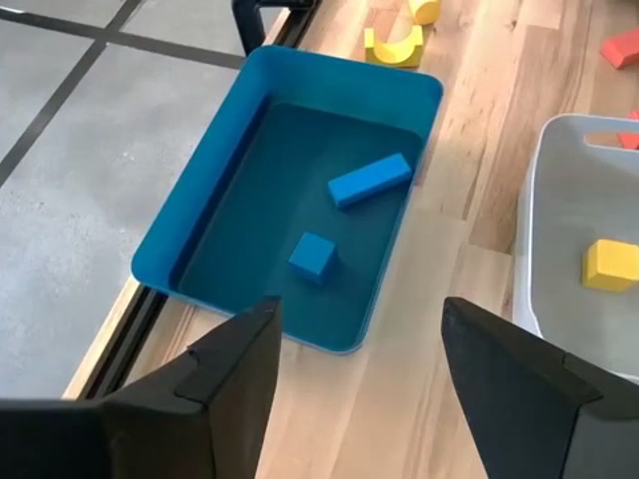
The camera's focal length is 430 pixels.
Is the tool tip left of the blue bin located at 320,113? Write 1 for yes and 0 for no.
0
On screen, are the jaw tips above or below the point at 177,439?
above
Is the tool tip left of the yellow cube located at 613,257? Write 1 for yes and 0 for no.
1
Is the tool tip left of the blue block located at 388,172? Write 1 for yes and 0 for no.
1
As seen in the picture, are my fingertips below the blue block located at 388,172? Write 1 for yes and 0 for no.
1
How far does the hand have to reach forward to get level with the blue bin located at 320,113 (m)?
0.373
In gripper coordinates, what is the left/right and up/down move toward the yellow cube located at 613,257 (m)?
right 0.206, down 0.067
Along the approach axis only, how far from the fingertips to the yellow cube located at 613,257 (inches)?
8.2
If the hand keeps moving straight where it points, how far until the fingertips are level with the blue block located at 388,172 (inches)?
11.7
